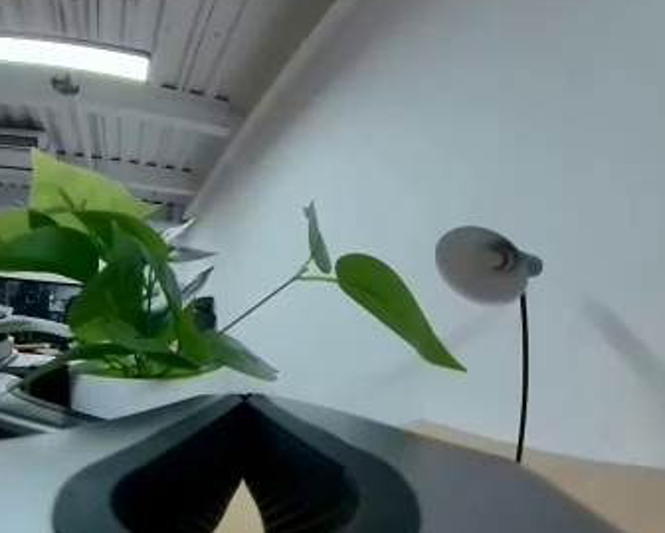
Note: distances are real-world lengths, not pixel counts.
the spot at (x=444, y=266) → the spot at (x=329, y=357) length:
0.97m.
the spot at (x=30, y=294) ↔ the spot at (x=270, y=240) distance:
4.29m.
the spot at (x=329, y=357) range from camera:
1.36m.
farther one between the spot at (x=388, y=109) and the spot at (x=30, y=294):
The spot at (x=30, y=294).
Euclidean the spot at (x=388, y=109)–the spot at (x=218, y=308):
2.36m.
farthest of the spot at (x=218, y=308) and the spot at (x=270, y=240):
The spot at (x=218, y=308).
